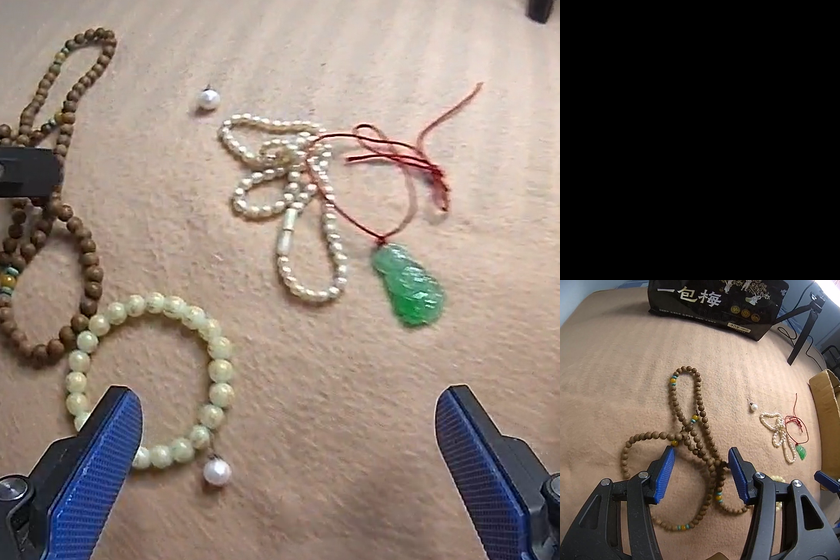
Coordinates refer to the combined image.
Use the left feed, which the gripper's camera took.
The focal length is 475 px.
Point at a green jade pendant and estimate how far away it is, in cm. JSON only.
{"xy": [411, 285], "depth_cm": 15.7}
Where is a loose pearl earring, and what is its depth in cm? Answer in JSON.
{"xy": [208, 99], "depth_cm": 19.6}
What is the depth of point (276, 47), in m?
0.21
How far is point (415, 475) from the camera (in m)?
0.13
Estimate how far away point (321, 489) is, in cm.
13.4
